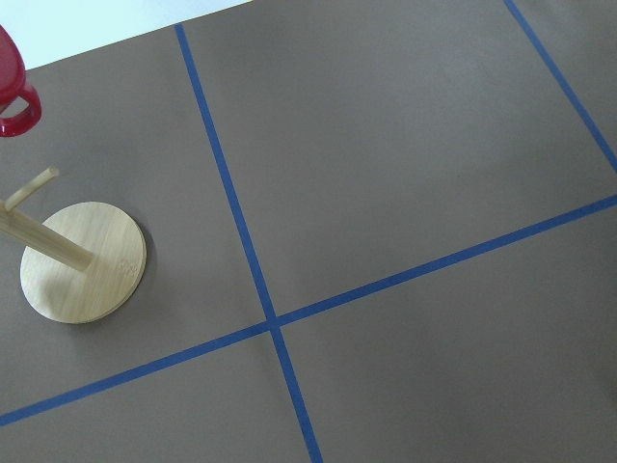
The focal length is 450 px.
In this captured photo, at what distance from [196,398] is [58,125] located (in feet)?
1.16

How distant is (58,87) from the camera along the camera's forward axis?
543mm

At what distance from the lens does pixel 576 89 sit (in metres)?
0.51

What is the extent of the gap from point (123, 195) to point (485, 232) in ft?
1.27

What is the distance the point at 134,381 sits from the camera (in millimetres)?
427

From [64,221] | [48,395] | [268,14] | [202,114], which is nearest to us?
[48,395]

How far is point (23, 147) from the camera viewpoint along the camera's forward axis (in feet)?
1.70

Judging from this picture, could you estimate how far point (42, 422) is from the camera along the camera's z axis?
41.9 centimetres

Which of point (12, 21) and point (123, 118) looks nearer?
point (123, 118)

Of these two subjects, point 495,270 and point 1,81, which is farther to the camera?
point 495,270

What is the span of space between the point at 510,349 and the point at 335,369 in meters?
0.17

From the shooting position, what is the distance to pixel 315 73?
0.53m

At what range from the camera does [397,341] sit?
43.0 centimetres

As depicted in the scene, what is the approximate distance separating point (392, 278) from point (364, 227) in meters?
0.06

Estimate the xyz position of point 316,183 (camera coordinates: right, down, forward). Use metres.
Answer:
(0.008, -0.055, 0.487)

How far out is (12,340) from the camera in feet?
1.46

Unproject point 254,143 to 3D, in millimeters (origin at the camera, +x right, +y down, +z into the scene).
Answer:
(-61, -103, 507)

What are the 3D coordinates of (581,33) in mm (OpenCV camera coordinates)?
(329, -242, 537)

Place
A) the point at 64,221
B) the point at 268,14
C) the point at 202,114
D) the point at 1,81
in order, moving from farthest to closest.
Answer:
the point at 268,14
the point at 202,114
the point at 64,221
the point at 1,81

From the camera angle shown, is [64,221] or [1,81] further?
[64,221]

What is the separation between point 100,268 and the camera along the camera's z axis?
1.483 ft

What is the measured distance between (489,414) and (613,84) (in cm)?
39.9

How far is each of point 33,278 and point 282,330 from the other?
0.26 metres
